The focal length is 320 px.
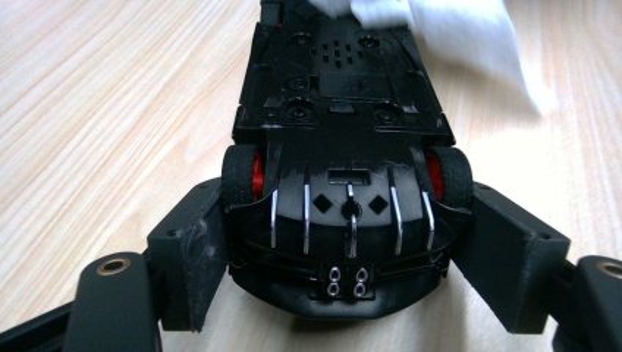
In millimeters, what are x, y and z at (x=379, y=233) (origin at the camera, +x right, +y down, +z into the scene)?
(15, 13, 71)

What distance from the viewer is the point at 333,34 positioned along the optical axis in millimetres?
119

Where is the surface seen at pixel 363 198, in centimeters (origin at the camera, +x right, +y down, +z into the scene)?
(1.2, 0.5, 7.3)

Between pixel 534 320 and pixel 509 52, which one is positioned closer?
pixel 534 320

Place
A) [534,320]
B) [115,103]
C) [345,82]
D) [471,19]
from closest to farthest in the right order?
[534,320] < [345,82] < [471,19] < [115,103]

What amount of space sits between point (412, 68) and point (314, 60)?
0.032m

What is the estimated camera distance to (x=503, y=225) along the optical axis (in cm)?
6.8

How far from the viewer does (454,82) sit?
0.153 m

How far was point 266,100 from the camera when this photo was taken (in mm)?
93

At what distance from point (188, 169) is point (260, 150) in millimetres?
69

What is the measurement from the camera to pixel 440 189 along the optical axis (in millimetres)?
80

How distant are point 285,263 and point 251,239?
0.40 inches

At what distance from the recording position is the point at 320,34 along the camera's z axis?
0.389 ft

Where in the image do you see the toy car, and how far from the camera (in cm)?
(341, 154), 7.9 cm

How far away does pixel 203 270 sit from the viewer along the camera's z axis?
0.070 m

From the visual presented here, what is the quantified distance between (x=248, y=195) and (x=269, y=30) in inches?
2.97

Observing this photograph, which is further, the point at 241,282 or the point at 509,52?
the point at 509,52

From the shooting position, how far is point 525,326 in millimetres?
67
